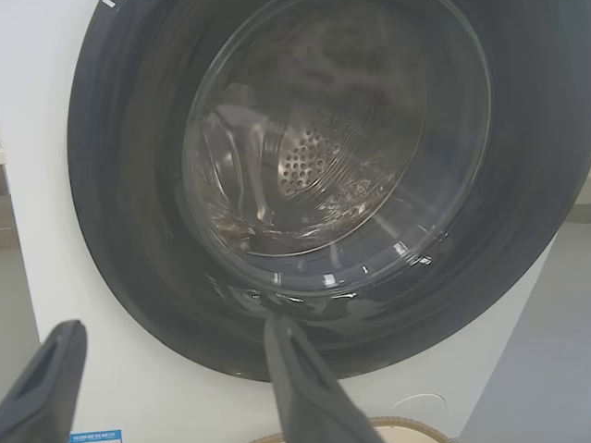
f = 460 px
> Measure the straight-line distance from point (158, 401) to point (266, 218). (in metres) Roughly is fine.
0.25 m.
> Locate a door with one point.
(125, 205)
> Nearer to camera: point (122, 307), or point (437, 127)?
Point (122, 307).
